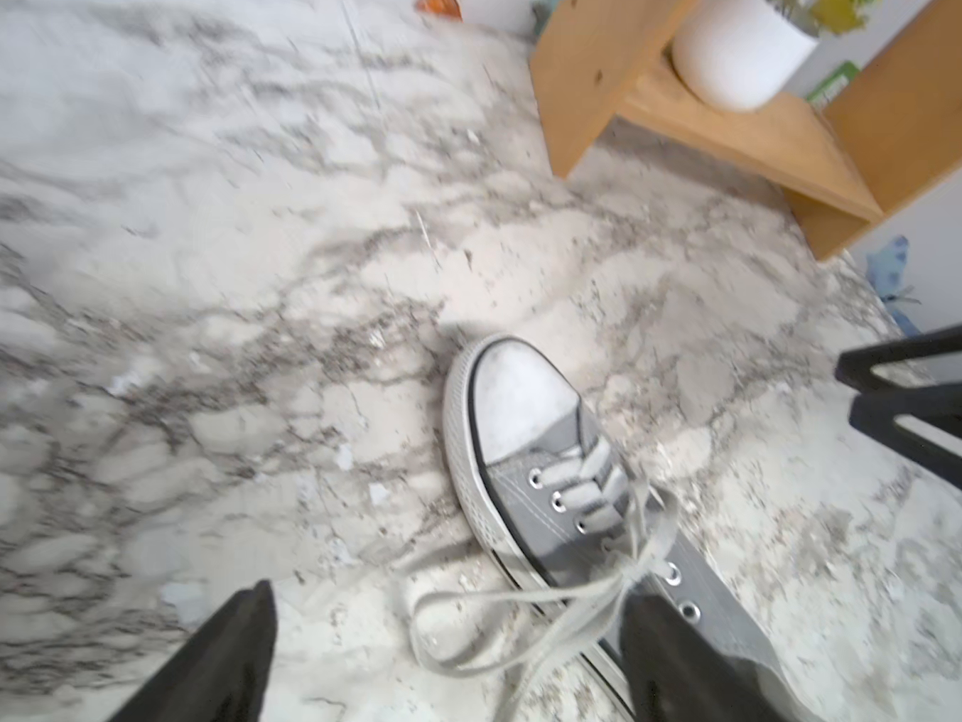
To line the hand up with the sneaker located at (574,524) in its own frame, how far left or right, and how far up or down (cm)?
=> right 6.2, down 8.7
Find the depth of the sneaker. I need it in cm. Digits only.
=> 22.9
